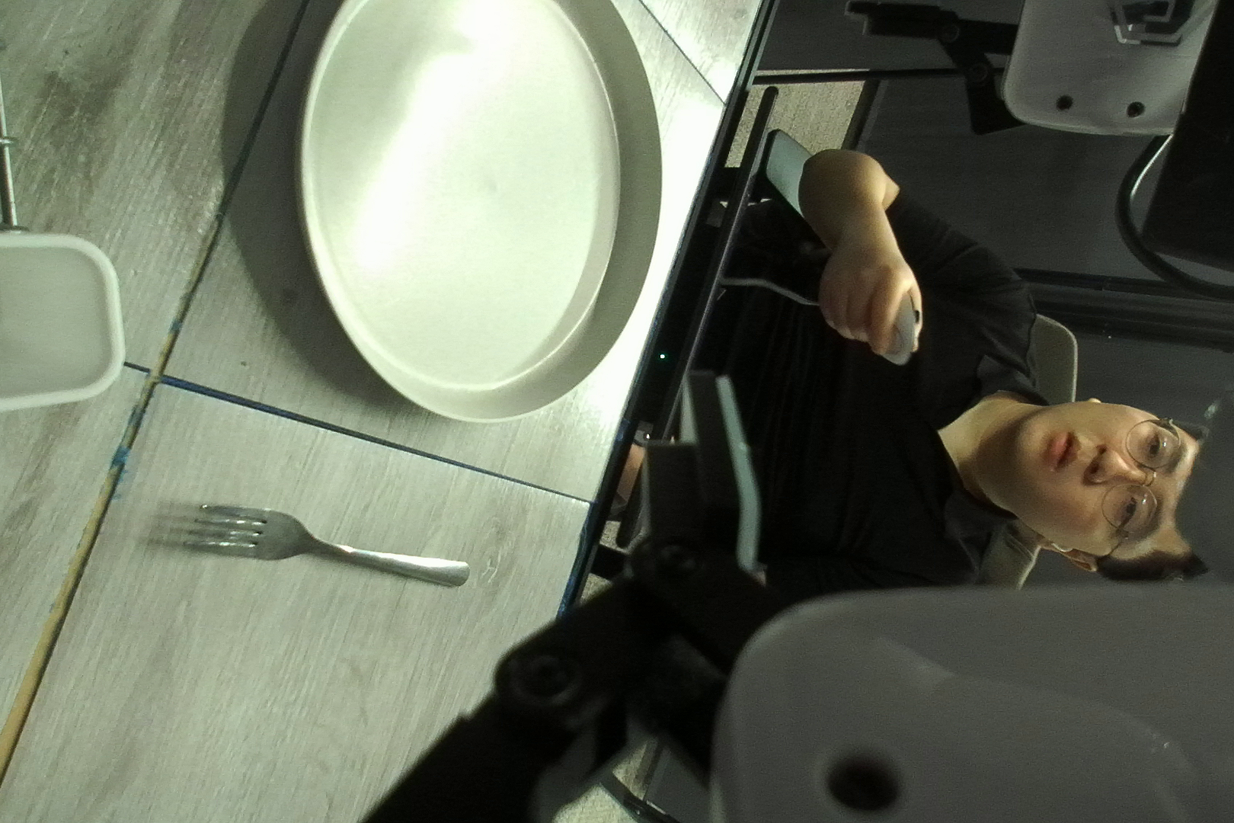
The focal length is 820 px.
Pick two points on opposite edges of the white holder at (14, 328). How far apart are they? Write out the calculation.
True size ≈ 4.5 cm
Edges: (12, 231), (12, 409)
Size in the image = 409 - 231 = 178 px
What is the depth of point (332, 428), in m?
0.41
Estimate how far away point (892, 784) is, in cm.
6.6
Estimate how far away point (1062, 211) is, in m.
2.14
